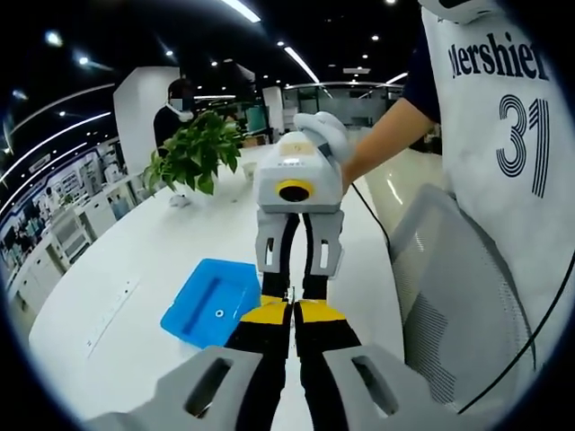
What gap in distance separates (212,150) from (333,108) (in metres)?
5.924

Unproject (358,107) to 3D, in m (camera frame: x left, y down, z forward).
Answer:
(-2.151, -3.437, 4.971)

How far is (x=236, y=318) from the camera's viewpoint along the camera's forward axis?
239 millimetres

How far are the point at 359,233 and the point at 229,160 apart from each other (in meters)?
0.484

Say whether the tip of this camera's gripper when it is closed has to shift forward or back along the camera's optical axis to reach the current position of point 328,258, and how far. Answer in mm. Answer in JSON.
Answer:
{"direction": "forward", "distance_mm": 49}

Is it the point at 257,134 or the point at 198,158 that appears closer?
the point at 198,158

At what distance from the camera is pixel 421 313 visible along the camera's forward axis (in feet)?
0.744

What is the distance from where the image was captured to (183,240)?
1.639ft

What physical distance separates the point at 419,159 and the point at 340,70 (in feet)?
11.242

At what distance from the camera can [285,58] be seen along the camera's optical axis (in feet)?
11.258

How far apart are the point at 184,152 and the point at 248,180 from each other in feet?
1.143

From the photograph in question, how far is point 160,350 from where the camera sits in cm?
20.6

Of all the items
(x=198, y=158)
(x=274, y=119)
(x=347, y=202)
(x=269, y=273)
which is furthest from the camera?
(x=274, y=119)

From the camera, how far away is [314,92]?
5.098m

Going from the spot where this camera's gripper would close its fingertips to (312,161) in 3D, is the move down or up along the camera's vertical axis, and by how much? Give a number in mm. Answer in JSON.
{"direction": "up", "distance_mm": 97}

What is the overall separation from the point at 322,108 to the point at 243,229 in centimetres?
608.2

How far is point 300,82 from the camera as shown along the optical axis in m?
4.989

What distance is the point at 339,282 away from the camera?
32.3 centimetres

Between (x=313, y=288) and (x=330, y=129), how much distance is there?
13.3cm

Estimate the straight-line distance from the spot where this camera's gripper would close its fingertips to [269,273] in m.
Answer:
0.058

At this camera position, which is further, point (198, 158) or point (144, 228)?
point (144, 228)

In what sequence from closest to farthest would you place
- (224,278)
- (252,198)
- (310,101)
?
(224,278) < (252,198) < (310,101)

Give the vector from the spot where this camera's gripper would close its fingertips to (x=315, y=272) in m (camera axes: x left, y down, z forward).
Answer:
(-0.019, -0.009, 0.045)

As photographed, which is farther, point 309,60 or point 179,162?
point 309,60

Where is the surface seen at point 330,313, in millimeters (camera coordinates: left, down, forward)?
(-22, 53, 92)

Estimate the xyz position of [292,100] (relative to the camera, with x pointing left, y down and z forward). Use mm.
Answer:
(-63, -3823, 5387)

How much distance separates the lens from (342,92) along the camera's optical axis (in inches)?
191.77
